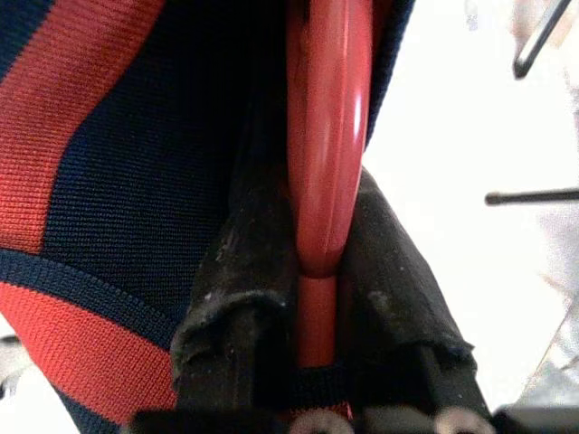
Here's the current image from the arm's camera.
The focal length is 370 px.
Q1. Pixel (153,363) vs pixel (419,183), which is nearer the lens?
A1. pixel (153,363)

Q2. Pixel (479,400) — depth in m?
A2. 0.061

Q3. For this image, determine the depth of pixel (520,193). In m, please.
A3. 0.674

